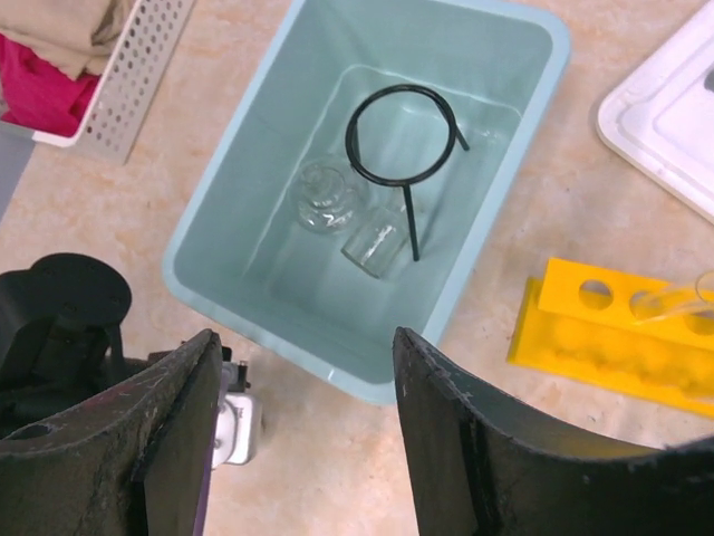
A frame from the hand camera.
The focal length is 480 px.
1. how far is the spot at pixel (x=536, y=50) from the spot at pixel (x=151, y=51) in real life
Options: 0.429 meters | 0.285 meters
0.429 meters
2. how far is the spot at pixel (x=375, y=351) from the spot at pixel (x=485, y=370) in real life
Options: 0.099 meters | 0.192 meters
0.099 meters
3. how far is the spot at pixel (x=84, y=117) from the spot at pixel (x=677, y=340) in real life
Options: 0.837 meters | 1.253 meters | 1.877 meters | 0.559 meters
0.559 meters
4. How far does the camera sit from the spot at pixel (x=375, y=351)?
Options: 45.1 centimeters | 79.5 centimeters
45.1 centimeters
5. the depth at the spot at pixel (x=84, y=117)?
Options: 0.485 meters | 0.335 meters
0.485 meters
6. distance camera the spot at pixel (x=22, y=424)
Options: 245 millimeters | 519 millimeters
245 millimeters
